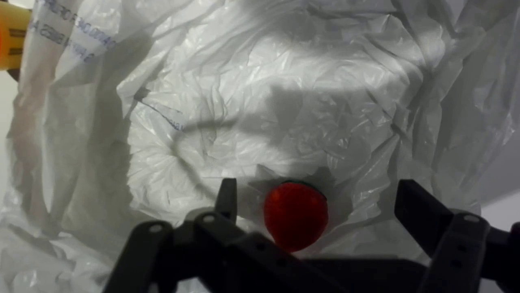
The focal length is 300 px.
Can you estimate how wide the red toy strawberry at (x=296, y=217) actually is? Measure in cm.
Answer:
4.6 cm
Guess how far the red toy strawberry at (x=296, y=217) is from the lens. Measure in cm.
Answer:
19.9 cm
